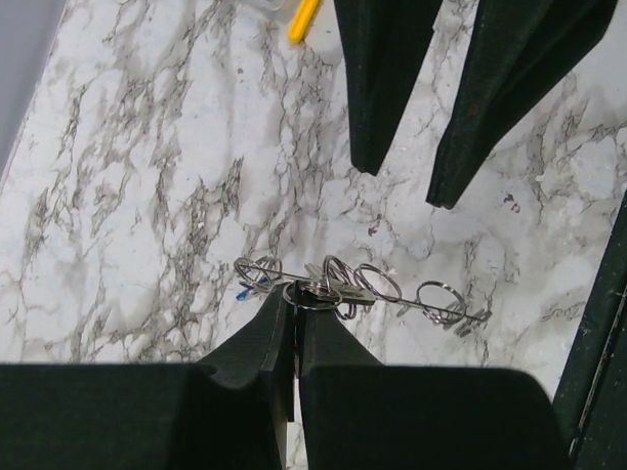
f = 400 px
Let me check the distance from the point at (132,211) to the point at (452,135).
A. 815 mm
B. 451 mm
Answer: B
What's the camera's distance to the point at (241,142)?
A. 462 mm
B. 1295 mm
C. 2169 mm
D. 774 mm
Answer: A
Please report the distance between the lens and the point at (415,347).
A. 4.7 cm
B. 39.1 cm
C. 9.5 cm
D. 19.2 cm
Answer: B
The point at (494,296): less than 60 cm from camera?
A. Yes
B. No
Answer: A
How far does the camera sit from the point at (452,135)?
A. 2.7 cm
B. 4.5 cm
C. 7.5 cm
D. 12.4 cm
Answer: D
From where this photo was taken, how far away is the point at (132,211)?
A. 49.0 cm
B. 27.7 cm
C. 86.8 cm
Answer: A
